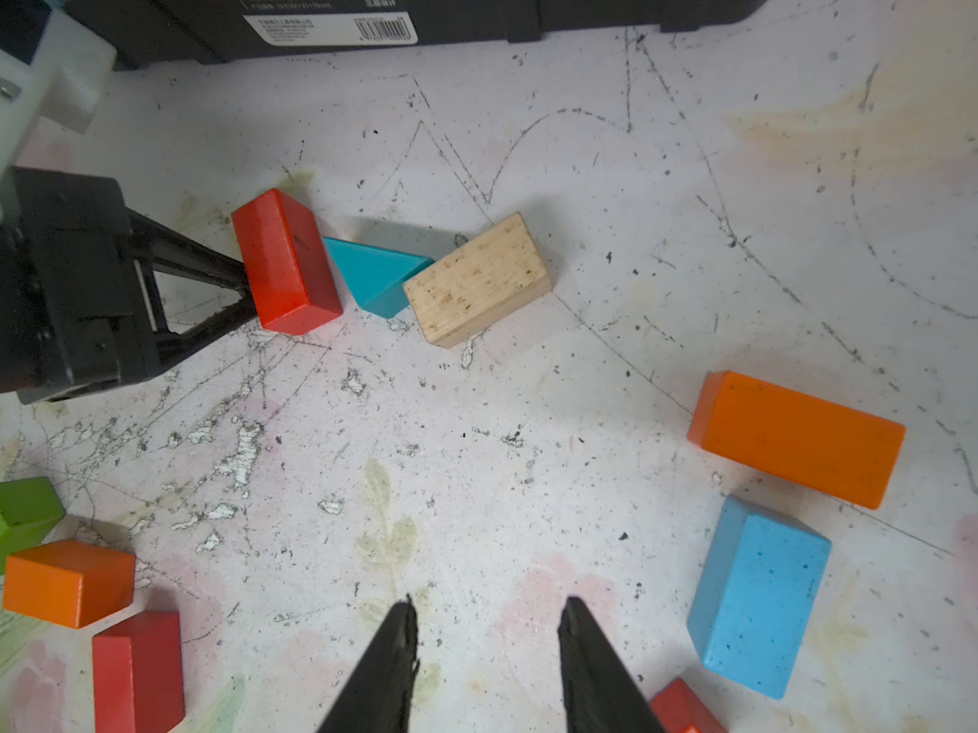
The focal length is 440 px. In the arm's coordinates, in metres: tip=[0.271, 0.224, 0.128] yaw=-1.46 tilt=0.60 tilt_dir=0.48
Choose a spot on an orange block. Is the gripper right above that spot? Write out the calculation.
Orange block: at (796, 438)
Going straight down, the gripper lands at: (542, 518)
Offset right in the picture ≈ 0.095 m
Offset up in the picture ≈ 0.038 m
Picture right, in the arm's axes = (cos(yaw), sin(yaw)) = (cos(-1.46), sin(-1.46)) = (0.111, -0.994)
Picture up, in the arm's axes = (-sin(yaw), cos(yaw)) = (0.994, 0.111)
Move = offset right · picture right + offset up · picture up = 0.095 · (0.111, -0.994) + 0.038 · (0.994, 0.111) = (0.048, -0.090) m
Target = tip + move = (0.271, 0.224) + (0.048, -0.090) = (0.319, 0.134) m
Length of the move = √(0.048² + (-0.090)²) = 0.102 m
Lined up (within 0.02 m)? 0.102 ≥ 0.02, so no
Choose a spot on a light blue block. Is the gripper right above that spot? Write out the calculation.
Light blue block: at (757, 597)
Going straight down, the gripper lands at: (542, 518)
Offset right in the picture ≈ 0.082 m
Offset up in the picture ≈ -0.016 m
Picture right, in the arm's axes = (cos(yaw), sin(yaw)) = (cos(-1.46), sin(-1.46)) = (0.111, -0.994)
Picture up, in the arm's axes = (-sin(yaw), cos(yaw)) = (0.994, 0.111)
Move = offset right · picture right + offset up · picture up = 0.082 · (0.111, -0.994) + (-0.016) · (0.994, 0.111) = (-0.007, -0.083) m
Target = tip + move = (0.271, 0.224) + (-0.007, -0.083) = (0.264, 0.141) m
Length of the move = √((-0.007)² + (-0.083)²) = 0.083 m
Lined up (within 0.02 m)? 0.083 ≥ 0.02, so no
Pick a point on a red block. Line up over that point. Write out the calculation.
Red block: at (285, 261)
Going straight down, the gripper lands at: (542, 518)
Offset right in the picture ≈ -0.119 m
Offset up in the picture ≈ 0.114 m
Picture right, in the arm's axes = (cos(yaw), sin(yaw)) = (cos(-1.46), sin(-1.46)) = (0.111, -0.994)
Picture up, in the arm's axes = (-sin(yaw), cos(yaw)) = (0.994, 0.111)
Move = offset right · picture right + offset up · picture up = -0.119 · (0.111, -0.994) + 0.114 · (0.994, 0.111) = (0.100, 0.131) m
Target = tip + move = (0.271, 0.224) + (0.100, 0.131) = (0.371, 0.355) m
Length of the move = √(0.100² + 0.131²) = 0.165 m
Already lined up (within 0.02 m)? 0.165 ≥ 0.02, so no
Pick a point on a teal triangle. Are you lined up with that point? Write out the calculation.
Teal triangle: at (375, 274)
Going straight down, the gripper lands at: (542, 518)
Offset right in the picture ≈ -0.072 m
Offset up in the picture ≈ 0.106 m
Picture right, in the arm's axes = (cos(yaw), sin(yaw)) = (cos(-1.46), sin(-1.46)) = (0.111, -0.994)
Picture up, in the arm's axes = (-sin(yaw), cos(yaw)) = (0.994, 0.111)
Move = offset right · picture right + offset up · picture up = -0.072 · (0.111, -0.994) + 0.106 · (0.994, 0.111) = (0.097, 0.083) m
Target = tip + move = (0.271, 0.224) + (0.097, 0.083) = (0.368, 0.307) m
Length of the move = √(0.097² + 0.083²) = 0.128 m
Lined up (within 0.02 m)? 0.128 ≥ 0.02, so no
